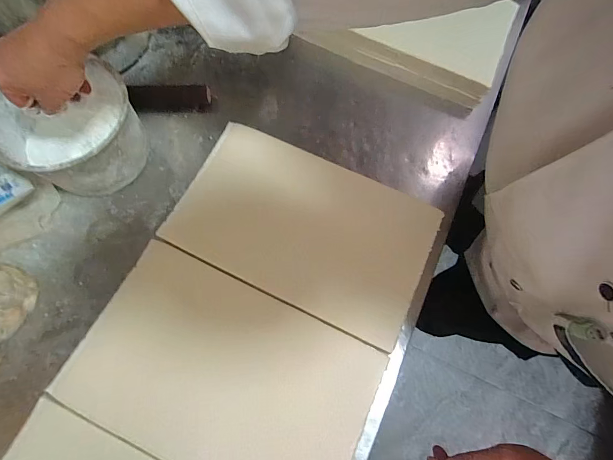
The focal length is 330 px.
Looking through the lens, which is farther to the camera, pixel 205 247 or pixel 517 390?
pixel 517 390

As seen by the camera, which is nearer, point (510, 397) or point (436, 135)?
point (436, 135)

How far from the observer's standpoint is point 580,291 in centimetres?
26.0

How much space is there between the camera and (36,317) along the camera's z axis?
1.275 ft

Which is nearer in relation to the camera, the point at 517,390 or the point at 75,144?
the point at 75,144

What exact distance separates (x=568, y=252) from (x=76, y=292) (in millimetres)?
508

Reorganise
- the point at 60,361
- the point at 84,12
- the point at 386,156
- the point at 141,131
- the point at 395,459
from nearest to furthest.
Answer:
the point at 84,12, the point at 60,361, the point at 141,131, the point at 386,156, the point at 395,459

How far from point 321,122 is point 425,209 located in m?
0.202

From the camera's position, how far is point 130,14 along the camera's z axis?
0.275 m

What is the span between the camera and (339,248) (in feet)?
1.400

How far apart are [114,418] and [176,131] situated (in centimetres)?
36.4

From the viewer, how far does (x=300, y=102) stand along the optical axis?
1.669ft

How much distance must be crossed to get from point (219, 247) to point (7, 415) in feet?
0.950

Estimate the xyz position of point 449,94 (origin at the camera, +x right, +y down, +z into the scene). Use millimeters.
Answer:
(220, -208, 508)

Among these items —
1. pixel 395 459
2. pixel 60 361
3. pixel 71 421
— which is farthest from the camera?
pixel 395 459

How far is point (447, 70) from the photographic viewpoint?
0.477m

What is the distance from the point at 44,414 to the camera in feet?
1.117

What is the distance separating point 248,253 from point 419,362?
97.3 cm

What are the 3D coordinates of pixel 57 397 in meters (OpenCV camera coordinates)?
(-0.261, 0.175, 0.347)

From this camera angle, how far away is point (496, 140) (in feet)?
0.987

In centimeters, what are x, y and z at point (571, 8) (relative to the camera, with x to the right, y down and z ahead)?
(13.9, -11.6, 17.3)

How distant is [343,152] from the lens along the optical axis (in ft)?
1.599

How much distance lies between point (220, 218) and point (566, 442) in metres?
1.334
